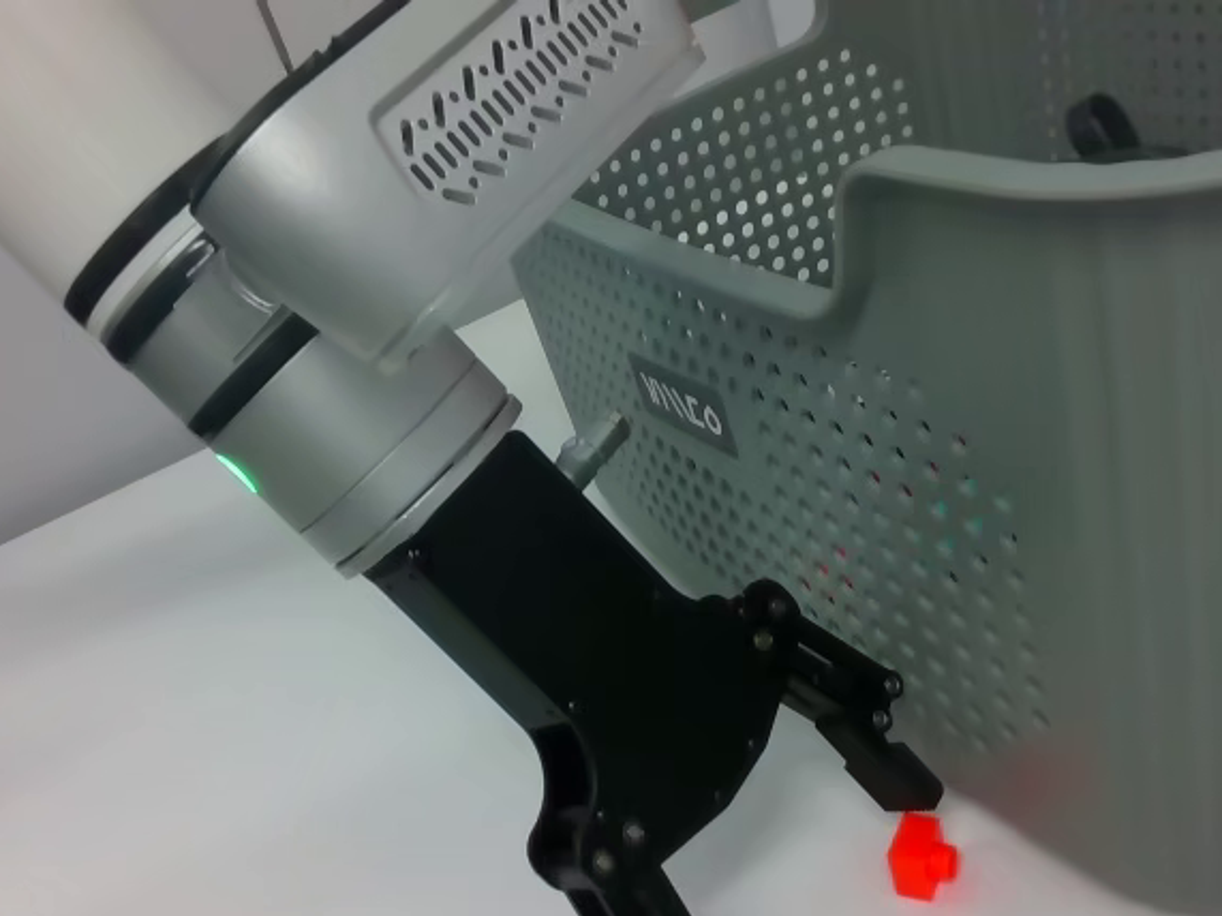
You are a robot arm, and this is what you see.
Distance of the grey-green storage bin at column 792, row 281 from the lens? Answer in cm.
28.4
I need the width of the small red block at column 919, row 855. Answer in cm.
1.7
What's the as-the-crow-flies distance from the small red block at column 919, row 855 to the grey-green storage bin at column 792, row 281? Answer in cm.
14.9
